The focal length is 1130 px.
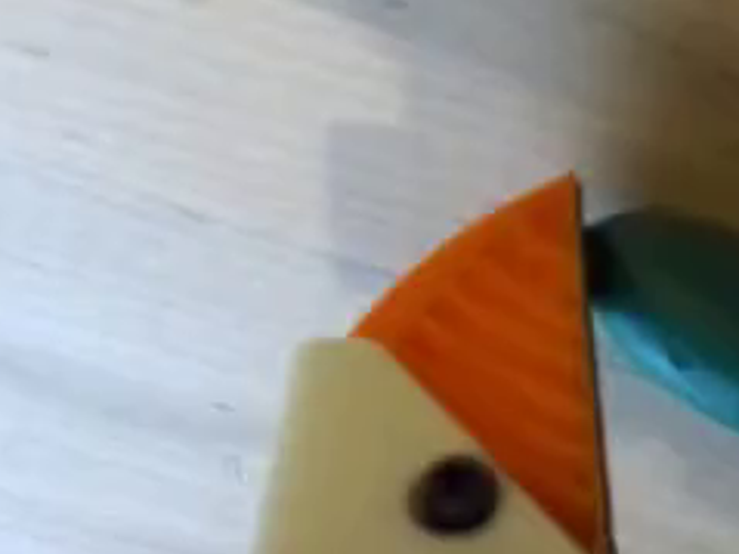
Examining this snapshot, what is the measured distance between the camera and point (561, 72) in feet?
0.550

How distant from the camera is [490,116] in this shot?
174 millimetres

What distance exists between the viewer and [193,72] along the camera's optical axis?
7.20 inches

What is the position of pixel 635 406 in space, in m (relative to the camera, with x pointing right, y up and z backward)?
(0.050, -0.024, -0.207)

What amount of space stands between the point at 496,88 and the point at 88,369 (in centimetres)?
10.0

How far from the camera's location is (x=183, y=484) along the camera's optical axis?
0.234 m

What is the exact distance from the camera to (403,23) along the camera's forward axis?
170 mm

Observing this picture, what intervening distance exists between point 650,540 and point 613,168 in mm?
87

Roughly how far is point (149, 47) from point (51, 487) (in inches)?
4.03

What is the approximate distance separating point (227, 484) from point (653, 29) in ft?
0.410

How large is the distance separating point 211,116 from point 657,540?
0.120 meters

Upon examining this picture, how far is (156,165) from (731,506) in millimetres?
124

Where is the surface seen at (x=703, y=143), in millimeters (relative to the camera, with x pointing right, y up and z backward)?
(51, 20, -168)

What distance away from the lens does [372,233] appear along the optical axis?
19.2 centimetres

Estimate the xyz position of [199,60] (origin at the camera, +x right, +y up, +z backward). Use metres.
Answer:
(-0.026, 0.034, -0.182)

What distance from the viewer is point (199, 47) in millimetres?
180

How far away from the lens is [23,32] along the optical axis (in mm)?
186

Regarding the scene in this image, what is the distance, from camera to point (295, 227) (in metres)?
0.195
